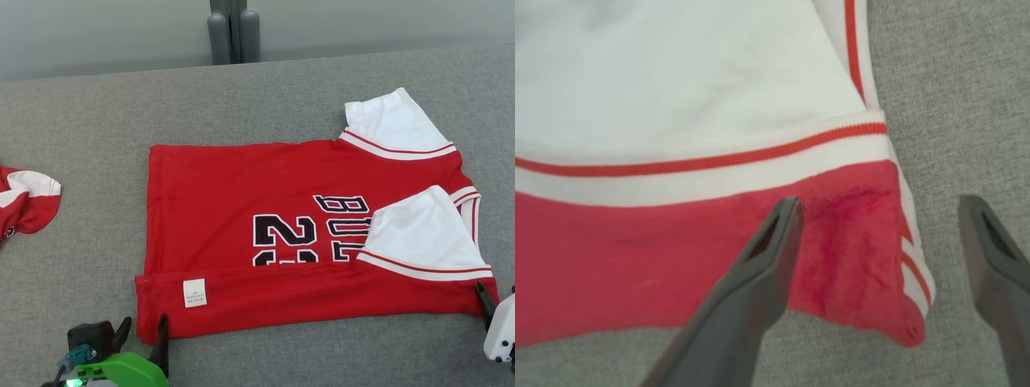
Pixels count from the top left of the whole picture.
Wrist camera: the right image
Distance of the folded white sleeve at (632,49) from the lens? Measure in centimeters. 15.1 cm
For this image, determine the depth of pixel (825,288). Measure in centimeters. 12.4 cm
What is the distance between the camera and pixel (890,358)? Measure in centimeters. 11.9 cm
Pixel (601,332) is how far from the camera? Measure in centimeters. 15.1 cm
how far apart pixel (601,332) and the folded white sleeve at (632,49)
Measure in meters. 0.098 m
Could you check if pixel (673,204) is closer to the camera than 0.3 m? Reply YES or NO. YES
